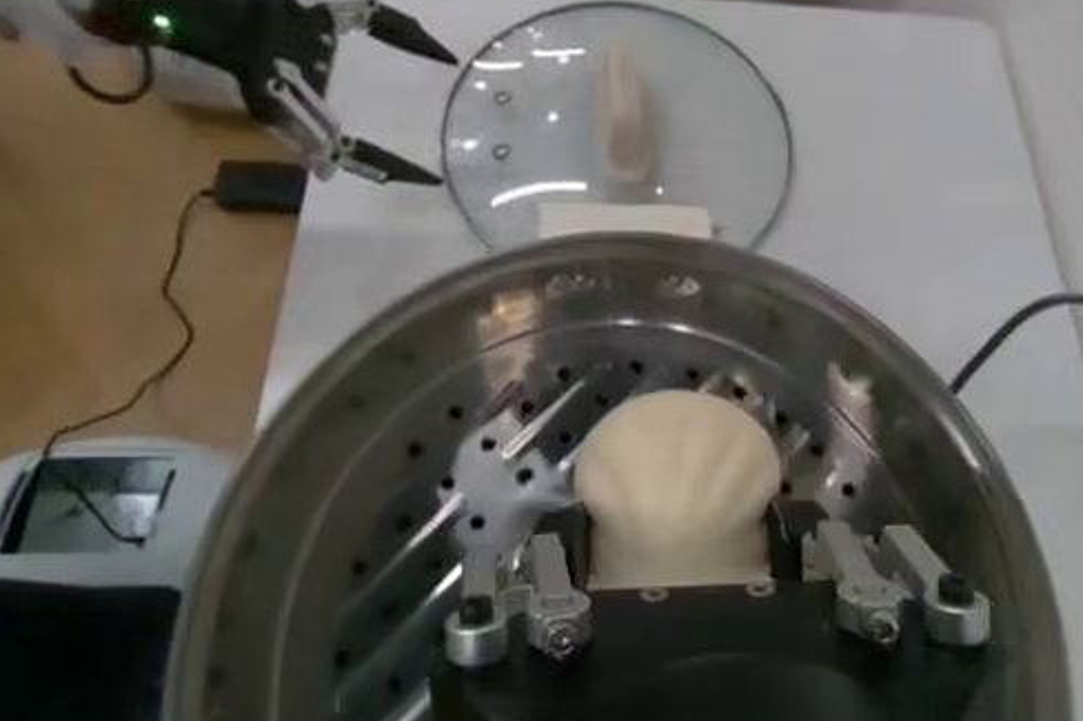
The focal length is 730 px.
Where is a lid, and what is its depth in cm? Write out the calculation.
Position in the image: (615, 107)
Opposite edges: (444, 126), (786, 123)
Apparent span = √((786 − 444)² + (126 − 123)²) = 342 px
Real span ≈ 27.5 cm
Depth = focal length × real span / apparent span = 730 × 27.5 / 342 = 58.7 cm
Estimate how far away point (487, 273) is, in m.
0.295
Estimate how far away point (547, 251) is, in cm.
30.1
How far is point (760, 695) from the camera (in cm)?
12.8
